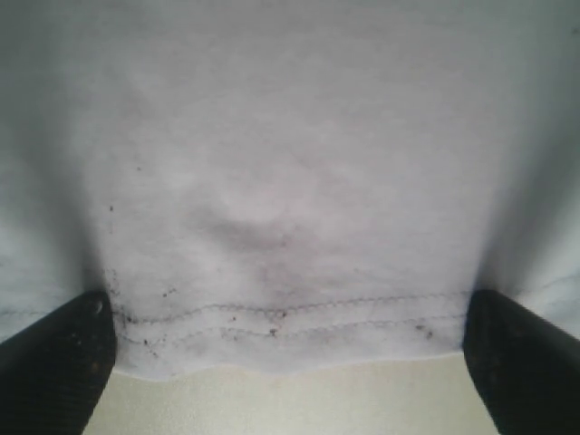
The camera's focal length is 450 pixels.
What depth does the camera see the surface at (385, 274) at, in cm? Approx. 11.8 cm
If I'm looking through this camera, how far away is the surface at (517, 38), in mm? Approx. 98 mm
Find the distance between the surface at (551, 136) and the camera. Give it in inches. Approx. 4.1 in
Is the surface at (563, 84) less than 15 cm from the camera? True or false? True
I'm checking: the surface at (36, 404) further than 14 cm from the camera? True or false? False
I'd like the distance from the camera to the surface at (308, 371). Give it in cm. Approx. 12.9 cm
